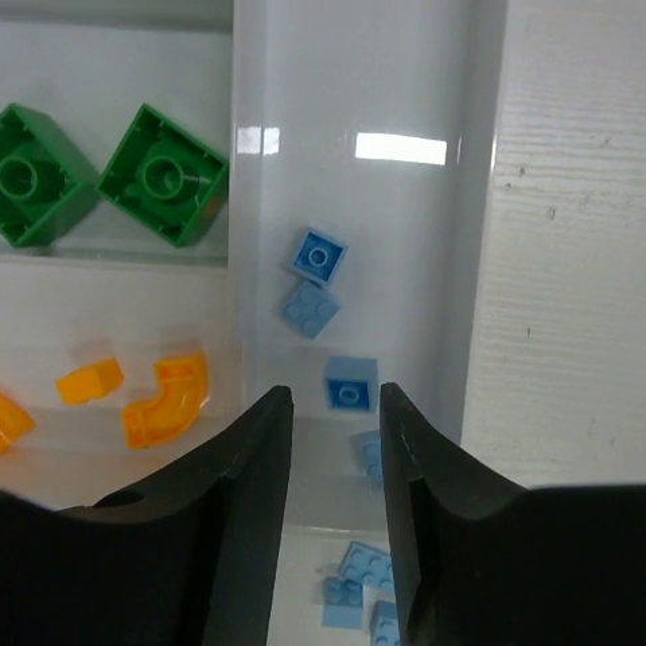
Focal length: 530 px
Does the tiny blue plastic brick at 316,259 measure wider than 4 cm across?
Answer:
No.
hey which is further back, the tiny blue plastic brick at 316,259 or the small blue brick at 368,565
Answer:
The small blue brick.
